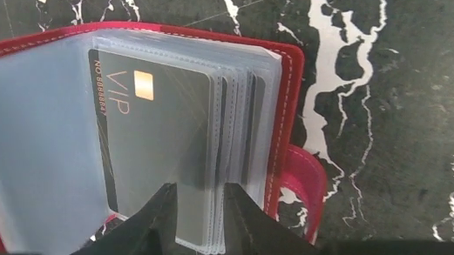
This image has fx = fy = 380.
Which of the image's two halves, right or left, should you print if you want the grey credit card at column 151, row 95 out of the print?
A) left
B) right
B)
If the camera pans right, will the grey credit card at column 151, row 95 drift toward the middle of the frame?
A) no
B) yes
A)
